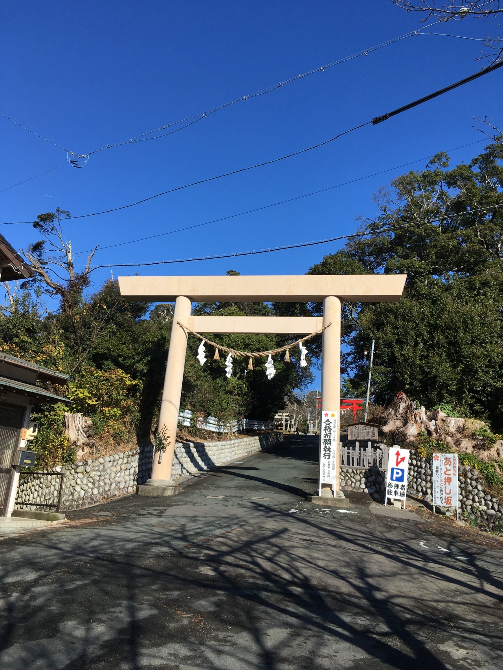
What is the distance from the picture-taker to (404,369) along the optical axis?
61.9ft

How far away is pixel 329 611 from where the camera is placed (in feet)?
16.2

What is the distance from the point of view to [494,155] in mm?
30016

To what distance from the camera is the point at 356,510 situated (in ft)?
37.6

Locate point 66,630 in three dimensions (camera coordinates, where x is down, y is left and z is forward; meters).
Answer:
(2.54, 1.59, 3.96)

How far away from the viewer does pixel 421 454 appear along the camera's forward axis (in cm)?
1472

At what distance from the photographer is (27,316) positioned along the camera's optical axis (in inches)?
689

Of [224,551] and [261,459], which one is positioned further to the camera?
[261,459]

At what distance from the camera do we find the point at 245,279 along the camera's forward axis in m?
13.9

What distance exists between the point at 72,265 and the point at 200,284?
1273cm

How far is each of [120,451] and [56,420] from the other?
6.59 feet

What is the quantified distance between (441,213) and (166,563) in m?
29.6

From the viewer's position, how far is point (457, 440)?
15266mm

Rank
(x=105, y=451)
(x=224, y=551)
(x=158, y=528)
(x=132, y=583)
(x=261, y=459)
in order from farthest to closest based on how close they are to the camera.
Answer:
1. (x=261, y=459)
2. (x=105, y=451)
3. (x=158, y=528)
4. (x=224, y=551)
5. (x=132, y=583)

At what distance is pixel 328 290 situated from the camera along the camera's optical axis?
530 inches

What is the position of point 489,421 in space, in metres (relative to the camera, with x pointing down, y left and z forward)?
(3.25, -8.94, 17.39)

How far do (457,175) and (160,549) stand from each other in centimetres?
3096

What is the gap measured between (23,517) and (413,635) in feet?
25.9

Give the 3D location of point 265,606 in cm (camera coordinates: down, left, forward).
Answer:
(286, -15, 485)

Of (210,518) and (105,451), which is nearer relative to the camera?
(210,518)

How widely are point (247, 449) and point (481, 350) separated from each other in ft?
42.7

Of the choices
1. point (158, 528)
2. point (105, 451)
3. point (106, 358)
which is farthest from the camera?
point (106, 358)

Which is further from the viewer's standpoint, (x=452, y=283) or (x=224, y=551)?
(x=452, y=283)
